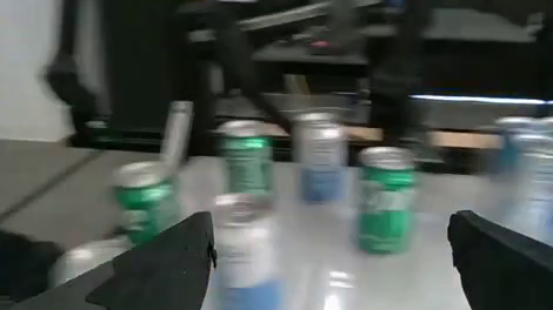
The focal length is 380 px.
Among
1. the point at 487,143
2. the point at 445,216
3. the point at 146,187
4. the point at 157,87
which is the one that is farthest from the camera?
the point at 157,87

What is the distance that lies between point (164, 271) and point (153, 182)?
1.122ft

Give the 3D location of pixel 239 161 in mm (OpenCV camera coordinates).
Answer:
(-48, 9, 506)

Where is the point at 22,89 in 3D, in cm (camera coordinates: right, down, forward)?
(-155.3, -40.0, 242.4)

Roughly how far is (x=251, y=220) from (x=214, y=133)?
41.5 centimetres

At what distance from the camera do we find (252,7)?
0.35 metres

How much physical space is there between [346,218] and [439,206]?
0.14 m

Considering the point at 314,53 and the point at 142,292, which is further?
the point at 314,53

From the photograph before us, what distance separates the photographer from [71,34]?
74.4 cm

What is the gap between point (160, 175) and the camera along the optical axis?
1.358 feet

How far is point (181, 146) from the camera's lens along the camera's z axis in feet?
2.24

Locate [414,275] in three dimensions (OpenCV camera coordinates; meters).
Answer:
(0.159, 0.139, 0.428)

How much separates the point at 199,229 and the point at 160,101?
3.154 feet

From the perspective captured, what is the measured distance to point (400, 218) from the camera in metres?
0.43

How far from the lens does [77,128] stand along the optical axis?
0.79 m

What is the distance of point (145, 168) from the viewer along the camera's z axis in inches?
16.88

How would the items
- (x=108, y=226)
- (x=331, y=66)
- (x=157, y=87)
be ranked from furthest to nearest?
(x=331, y=66), (x=157, y=87), (x=108, y=226)

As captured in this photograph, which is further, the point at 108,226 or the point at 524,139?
the point at 108,226

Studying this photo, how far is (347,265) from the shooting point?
1.469 ft

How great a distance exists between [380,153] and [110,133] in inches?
24.03

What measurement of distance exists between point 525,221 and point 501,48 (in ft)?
2.79

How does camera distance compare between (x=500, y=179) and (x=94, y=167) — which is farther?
(x=94, y=167)

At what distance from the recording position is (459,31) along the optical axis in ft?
3.67
